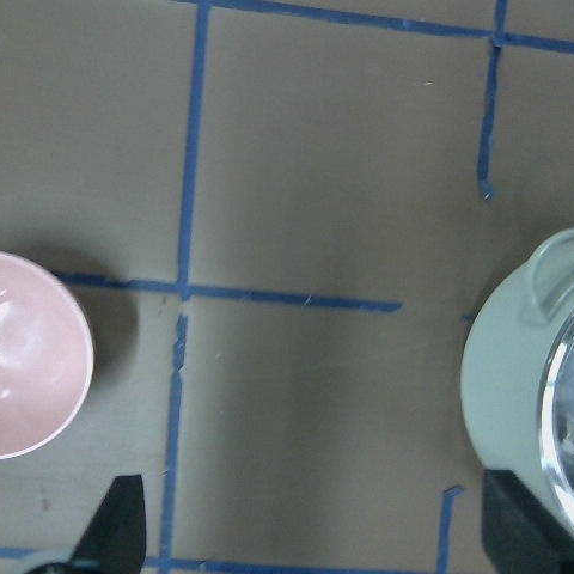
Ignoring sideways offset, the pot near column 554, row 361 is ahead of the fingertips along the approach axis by 19 centimetres.
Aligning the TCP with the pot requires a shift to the right.
